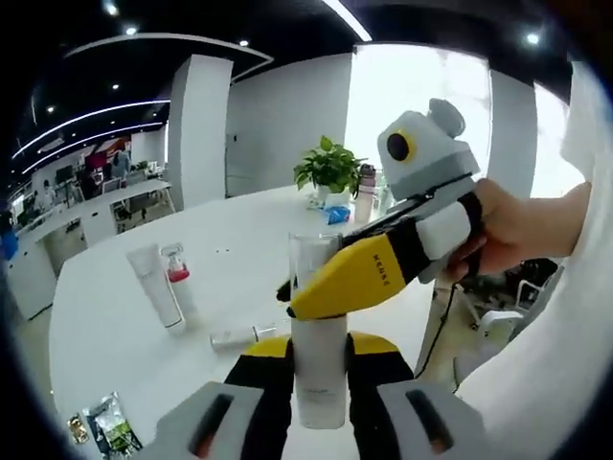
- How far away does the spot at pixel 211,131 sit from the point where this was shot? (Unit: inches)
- ~84.9 inches
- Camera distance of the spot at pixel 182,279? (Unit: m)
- ~0.281 meters
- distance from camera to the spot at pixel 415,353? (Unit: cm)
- ~30.8 centimeters
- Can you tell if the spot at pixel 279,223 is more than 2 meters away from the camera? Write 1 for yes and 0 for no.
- 0
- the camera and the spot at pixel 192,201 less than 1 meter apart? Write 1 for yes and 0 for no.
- 0
